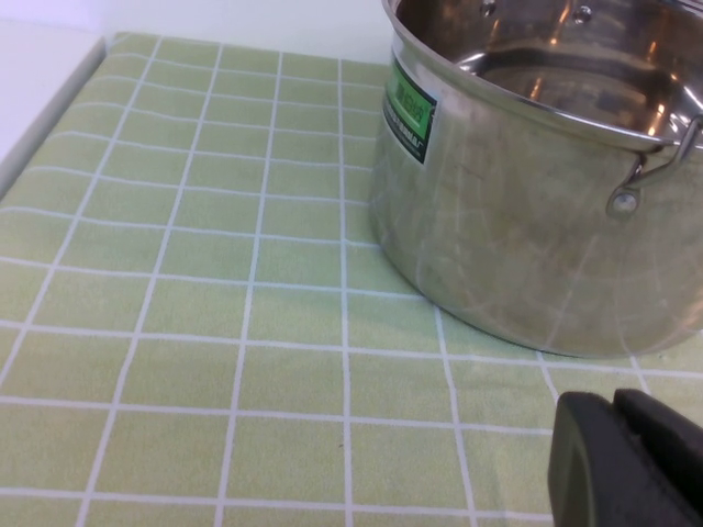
Not the pixel distance, the real one: how far is the spot at column 77, row 467 from the spot at column 467, row 455?
A: 32 cm B: 16 cm C: 8 cm D: 4 cm
B
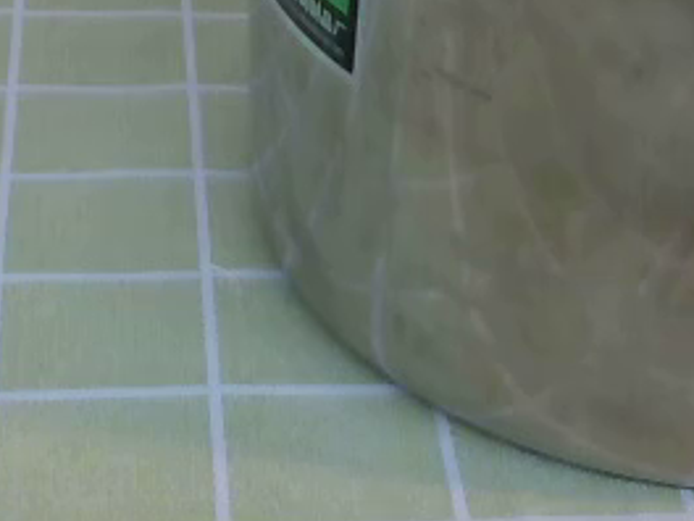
Not the pixel distance, the real one: how far is the spot at column 285, row 69 from the spot at column 634, row 22?
A: 14 cm B: 10 cm C: 7 cm
B
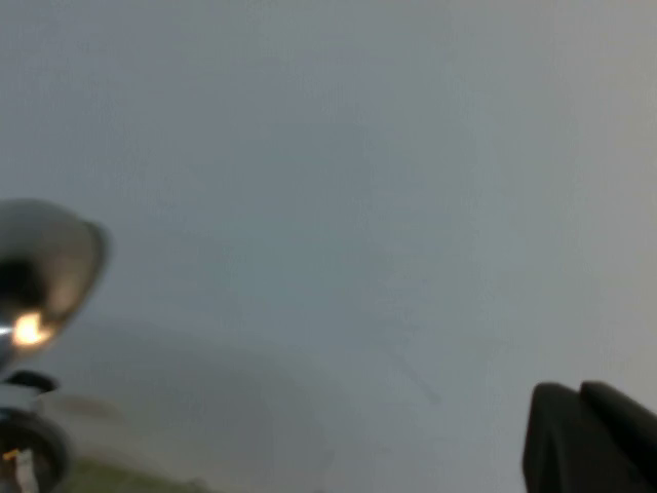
Not the pixel distance, the real one: how far is the spot at column 59, row 83 from the spot at column 371, row 248?
A: 59 cm B: 28 cm
B
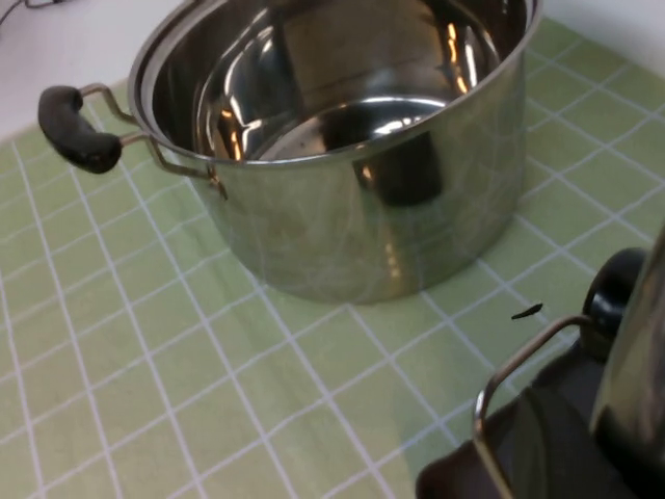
Not the pixel distance, the real one: how far is the spot at column 594, row 41 from the spot at column 355, row 227?
A: 31 cm B: 17 cm C: 57 cm
A
